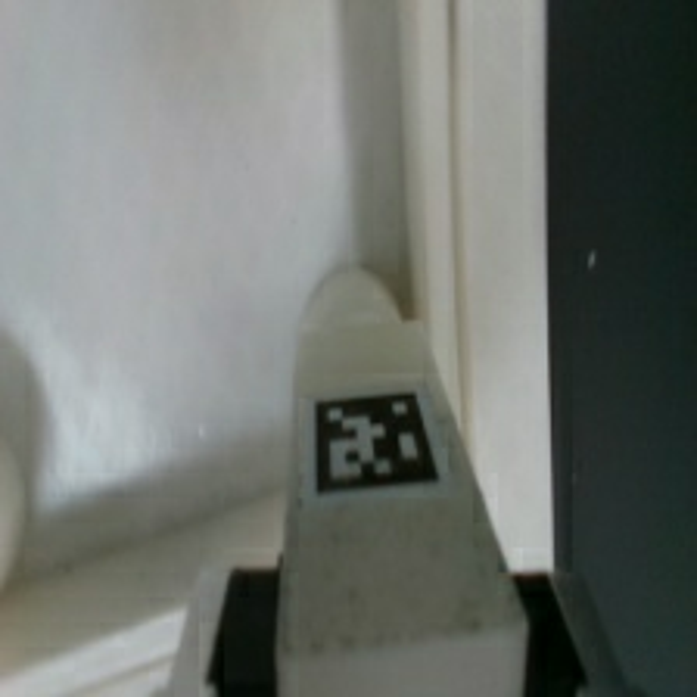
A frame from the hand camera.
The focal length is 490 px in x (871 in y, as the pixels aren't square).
Estimate the distance from the camera to the spot at (222, 275). Give it in centimeters. Digits only. -> 13.7
what is distance of the spot at (191, 132) to the camera
Give it in centimeters. Digits only. -> 12.9
depth from camera for the spot at (337, 406)
Give it in centimeters. Digits only. -> 8.6
How far is the spot at (337, 406) from the spot at (54, 219)? Give it in centimeters. Digits only. -> 9.0
Looking at this photo, what's the depth of the spot at (200, 496)? Give it in centimeters. Digits only. -> 14.8
